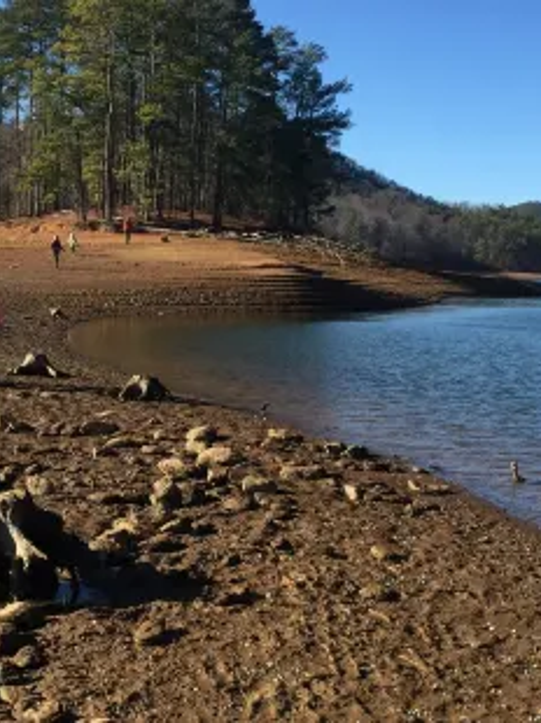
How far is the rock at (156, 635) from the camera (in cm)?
529.3
